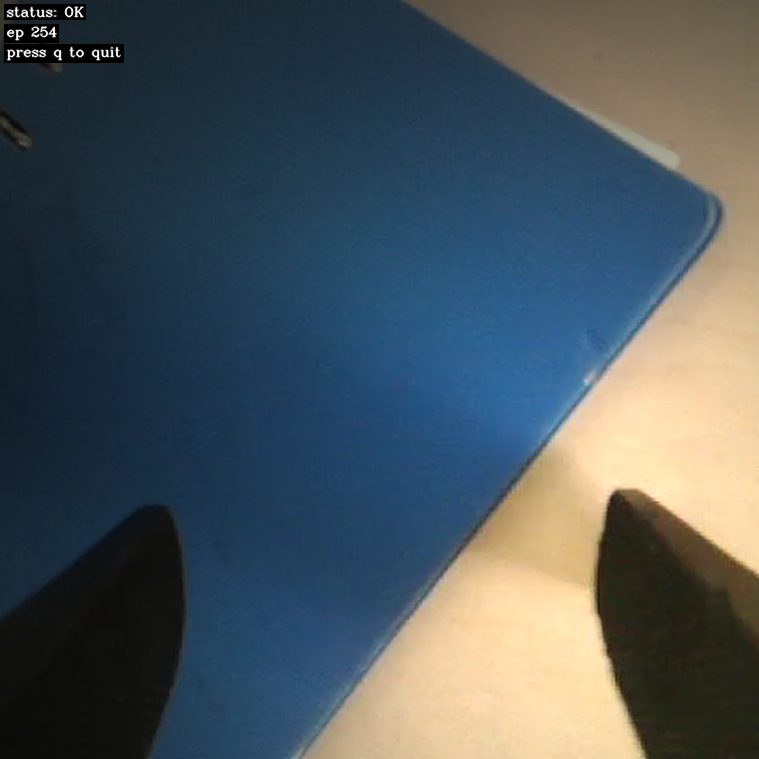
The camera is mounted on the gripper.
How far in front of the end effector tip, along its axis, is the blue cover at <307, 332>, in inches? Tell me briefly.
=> 1.4 in more.
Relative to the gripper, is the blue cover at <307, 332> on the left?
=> yes
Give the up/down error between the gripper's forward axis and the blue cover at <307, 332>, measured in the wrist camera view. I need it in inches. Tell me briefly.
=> Around 1.0 in up, I think.
